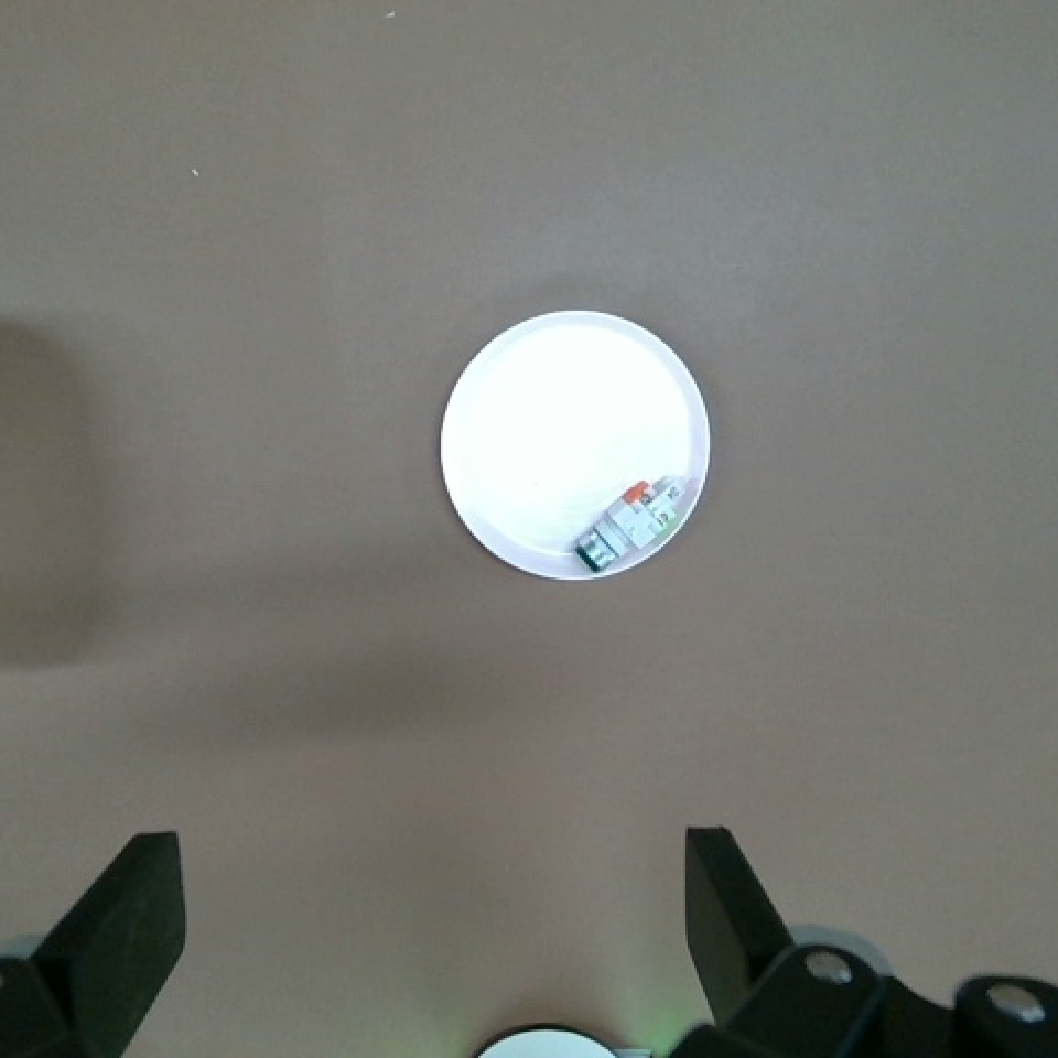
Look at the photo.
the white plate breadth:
7.3 inches
